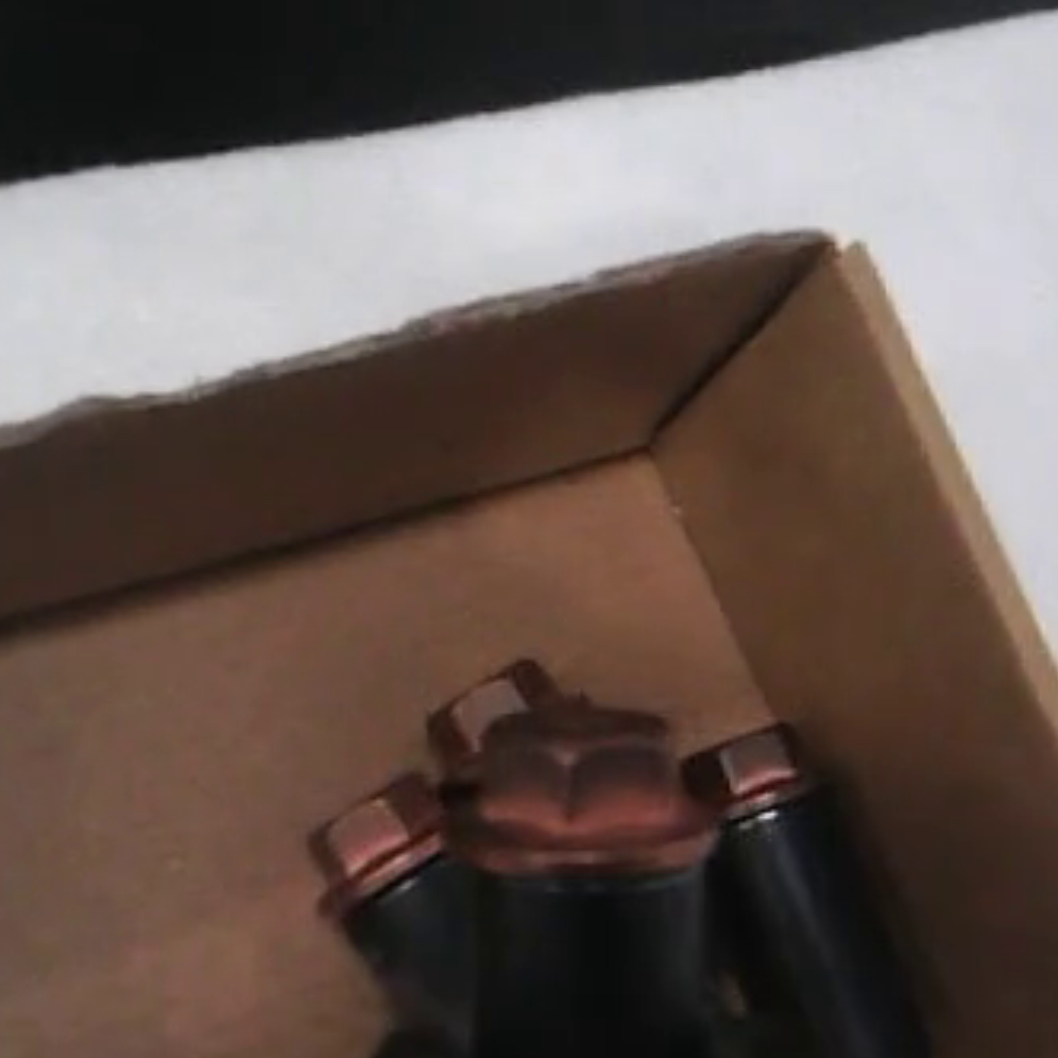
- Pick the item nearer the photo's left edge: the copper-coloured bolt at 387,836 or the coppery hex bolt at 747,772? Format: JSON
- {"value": "the copper-coloured bolt"}
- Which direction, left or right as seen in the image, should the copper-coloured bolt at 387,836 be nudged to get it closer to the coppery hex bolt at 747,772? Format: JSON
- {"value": "right"}
